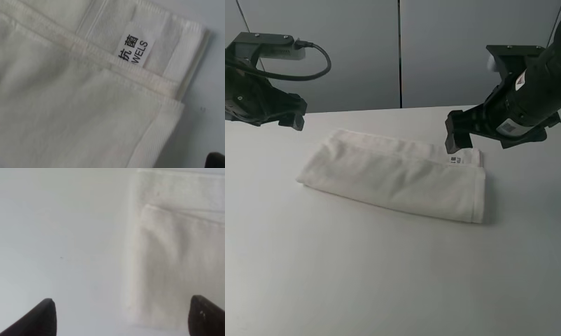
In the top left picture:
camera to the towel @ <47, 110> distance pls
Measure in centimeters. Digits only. 25.8
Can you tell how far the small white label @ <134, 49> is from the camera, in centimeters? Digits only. 25.3
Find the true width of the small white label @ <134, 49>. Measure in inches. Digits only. 1.1
